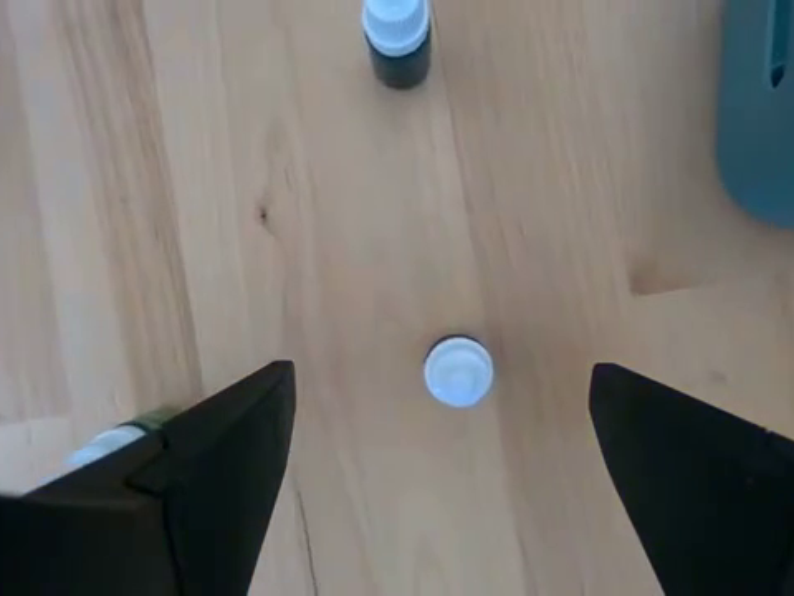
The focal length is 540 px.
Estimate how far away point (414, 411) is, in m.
0.172
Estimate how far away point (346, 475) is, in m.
0.173
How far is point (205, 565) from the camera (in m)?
0.069
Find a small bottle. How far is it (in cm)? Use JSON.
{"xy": [457, 371], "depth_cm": 13.1}
